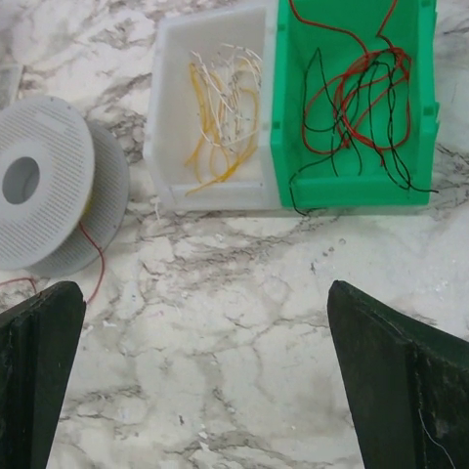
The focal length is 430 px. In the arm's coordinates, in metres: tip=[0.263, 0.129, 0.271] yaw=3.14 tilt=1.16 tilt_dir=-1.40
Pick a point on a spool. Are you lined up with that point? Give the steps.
Spool: at (44, 163)
Going straight down, the gripper lands at: (323, 323)
Gap right in the image ≈ -0.269 m
Gap up in the image ≈ 0.172 m
Image right, in the arm's axes = (cos(yaw), sin(yaw)) = (cos(3.14), sin(3.14)) = (-1.000, 0.002)
Image up, in the arm's axes = (-sin(yaw), cos(yaw)) = (-0.002, -1.000)
Move = gap right × image right + gap up × image up = -0.269 × (-1.000, 0.002) + 0.172 × (-0.002, -1.000) = (0.269, -0.173) m
Goal = tip + move = (0.263, 0.129) + (0.269, -0.173) = (0.532, -0.044) m
Distance to move = √(0.269² + (-0.173)²) = 0.320 m
Lined up (within 0.02 m)? 0.320 ≥ 0.02, so no
